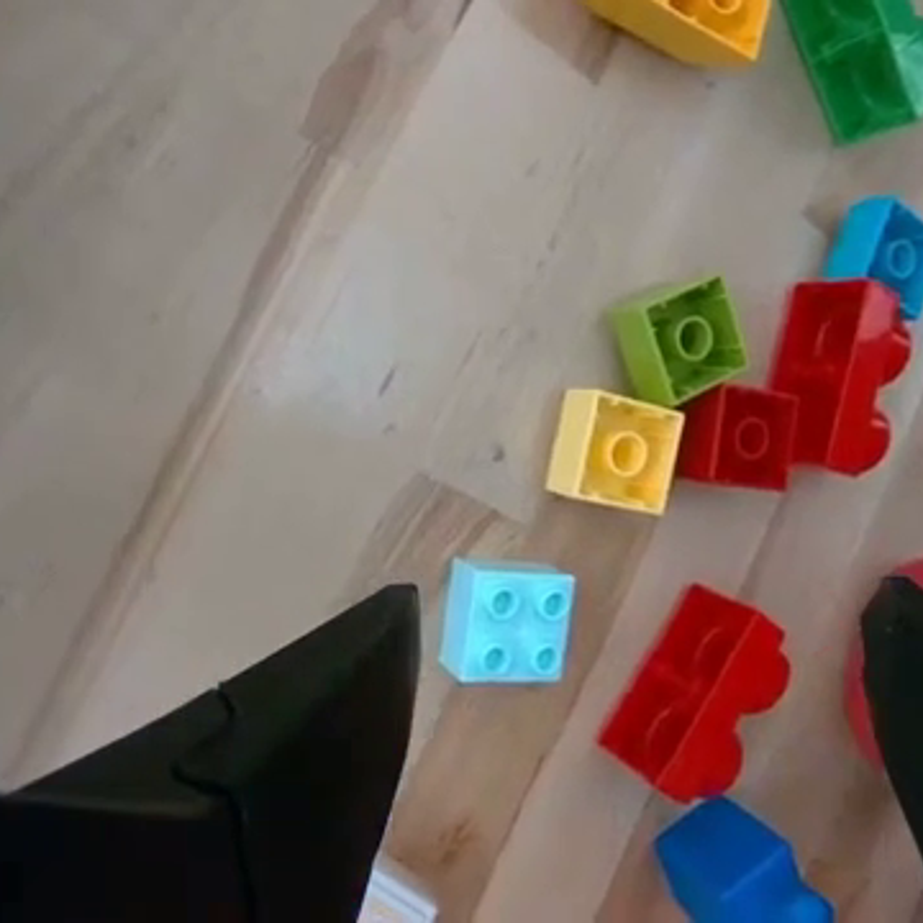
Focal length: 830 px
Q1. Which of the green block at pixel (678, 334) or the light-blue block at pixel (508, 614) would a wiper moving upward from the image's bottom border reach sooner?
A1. The light-blue block.

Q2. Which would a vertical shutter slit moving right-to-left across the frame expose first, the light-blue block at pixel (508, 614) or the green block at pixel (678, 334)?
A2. The green block.

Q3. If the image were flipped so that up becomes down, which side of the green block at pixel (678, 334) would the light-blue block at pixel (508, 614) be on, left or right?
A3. Left.

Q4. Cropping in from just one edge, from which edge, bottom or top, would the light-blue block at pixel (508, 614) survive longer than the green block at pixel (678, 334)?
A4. Top.

